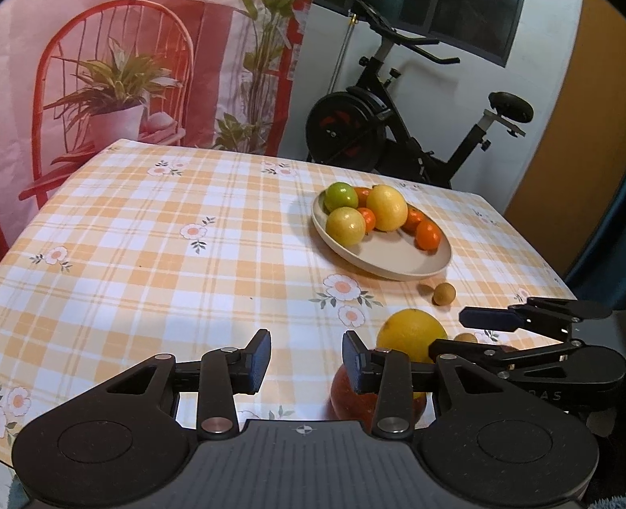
Question: Tell me the distance between the camera and the exercise bike at (392, 126).
Answer: 128.0 cm.

Question: Depth reading at the orange checked cloth at (150, 243)?
Answer: 28.7 cm.

Question: how far past the yellow orange at (411, 333) is point (392, 118), depth-wise
Answer: 105.1 cm.

Question: Which sits closer to the camera, point (167, 193) or point (195, 402), in this frame?
Answer: Point (195, 402).

Question: Estimate how far the yellow orange at (411, 333) lies from the exercise bike at (392, 126) in the physical scene.
Answer: 129.0 cm.

Question: Estimate depth: point (214, 265).
Answer: 28.6 cm.

Question: Depth of point (303, 300) from the viewer?
Answer: 27.9 cm.

Question: Is the gap between the camera and point (516, 358) smaller than 30 cm?
Answer: Yep.

